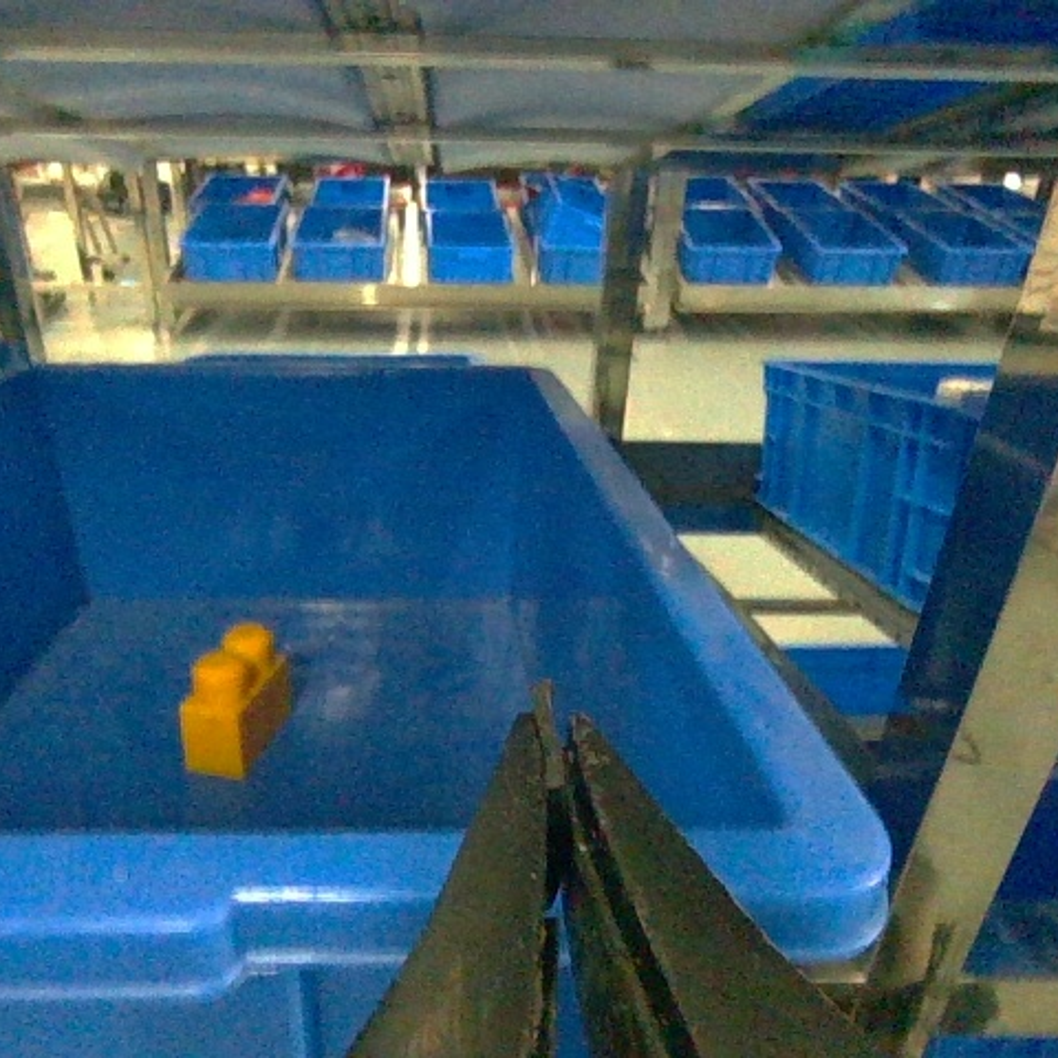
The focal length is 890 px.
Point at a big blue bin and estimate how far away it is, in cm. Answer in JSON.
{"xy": [58, 904], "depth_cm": 13.9}
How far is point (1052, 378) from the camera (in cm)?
24.0
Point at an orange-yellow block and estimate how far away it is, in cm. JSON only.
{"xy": [234, 710], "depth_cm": 42.8}
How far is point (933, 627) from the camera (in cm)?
29.5
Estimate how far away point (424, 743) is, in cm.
47.5
